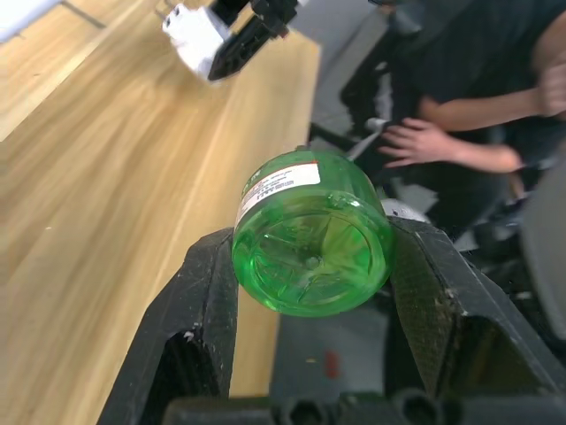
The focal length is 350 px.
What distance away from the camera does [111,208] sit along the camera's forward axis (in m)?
0.258

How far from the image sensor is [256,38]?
0.297m

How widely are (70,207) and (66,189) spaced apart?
0.60 inches

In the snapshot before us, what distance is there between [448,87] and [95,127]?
79.3 cm

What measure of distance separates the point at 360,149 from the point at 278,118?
550 millimetres

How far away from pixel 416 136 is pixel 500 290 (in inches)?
33.06

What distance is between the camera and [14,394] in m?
0.183

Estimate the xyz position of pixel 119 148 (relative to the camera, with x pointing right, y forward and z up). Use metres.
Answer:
(-0.136, 0.286, 0.053)

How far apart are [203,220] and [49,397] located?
15.3cm

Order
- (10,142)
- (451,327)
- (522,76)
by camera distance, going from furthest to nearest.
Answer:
(522,76), (10,142), (451,327)

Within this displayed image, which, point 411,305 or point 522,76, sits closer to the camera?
point 411,305

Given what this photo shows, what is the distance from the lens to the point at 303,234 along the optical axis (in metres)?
0.087

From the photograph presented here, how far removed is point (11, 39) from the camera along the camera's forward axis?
287 millimetres

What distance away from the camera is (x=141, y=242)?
0.842 ft

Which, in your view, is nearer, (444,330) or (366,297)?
(444,330)

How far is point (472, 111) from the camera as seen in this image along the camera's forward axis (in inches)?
31.78

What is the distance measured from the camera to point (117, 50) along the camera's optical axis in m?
0.336

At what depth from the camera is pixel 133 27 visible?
1.191 ft

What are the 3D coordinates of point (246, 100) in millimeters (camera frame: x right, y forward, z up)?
(-43, 394, 127)

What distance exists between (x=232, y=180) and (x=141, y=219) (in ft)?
0.305

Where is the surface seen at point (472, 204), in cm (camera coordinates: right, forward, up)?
(47.3, 87.6, 2.3)

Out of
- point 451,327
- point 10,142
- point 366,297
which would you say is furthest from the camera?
point 10,142

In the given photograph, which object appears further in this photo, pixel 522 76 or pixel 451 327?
pixel 522 76
